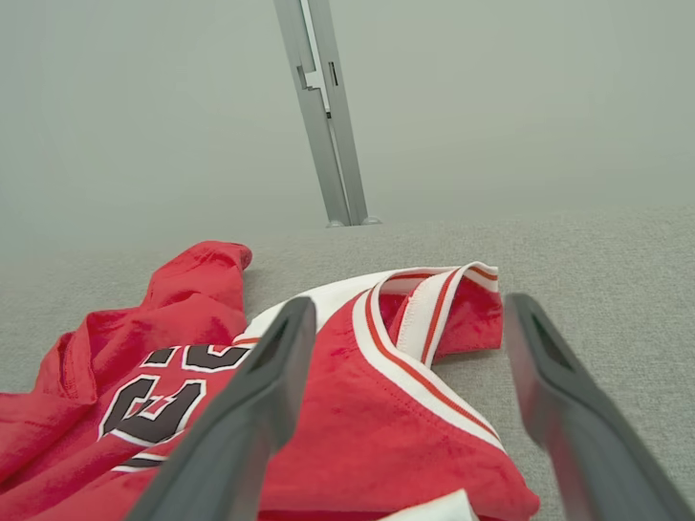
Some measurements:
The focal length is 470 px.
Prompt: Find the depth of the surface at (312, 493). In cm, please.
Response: 19.0 cm

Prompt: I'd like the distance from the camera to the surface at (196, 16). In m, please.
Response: 0.747 m

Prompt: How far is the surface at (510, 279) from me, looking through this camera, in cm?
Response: 34.3 cm

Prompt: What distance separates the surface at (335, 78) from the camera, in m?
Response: 0.750 m

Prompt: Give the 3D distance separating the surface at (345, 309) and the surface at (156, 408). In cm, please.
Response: 10.9 cm

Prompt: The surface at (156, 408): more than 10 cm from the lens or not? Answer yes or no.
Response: Yes

